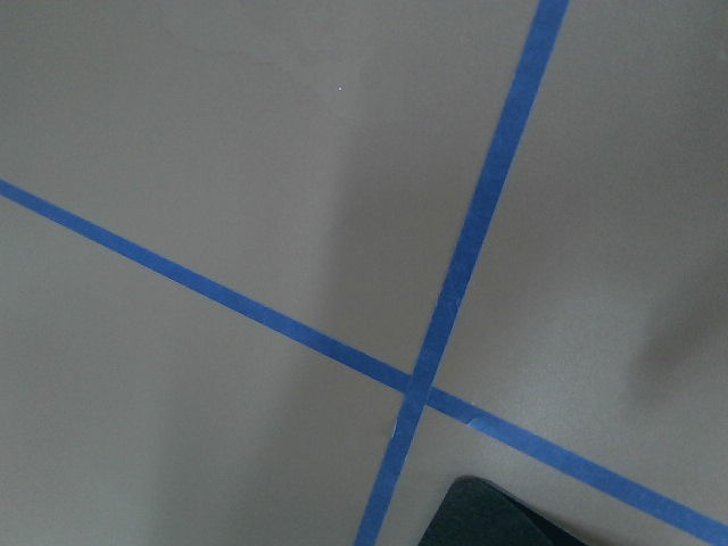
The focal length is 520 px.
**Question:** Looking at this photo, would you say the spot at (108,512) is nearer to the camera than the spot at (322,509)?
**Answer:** No.

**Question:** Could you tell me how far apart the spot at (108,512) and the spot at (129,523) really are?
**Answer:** 0.018 m.

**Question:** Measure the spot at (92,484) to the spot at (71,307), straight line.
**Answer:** 0.119 m.

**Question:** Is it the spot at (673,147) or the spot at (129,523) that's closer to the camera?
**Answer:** The spot at (673,147).

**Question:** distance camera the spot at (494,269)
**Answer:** 0.213 m.

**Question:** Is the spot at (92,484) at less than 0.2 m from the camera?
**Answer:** No.

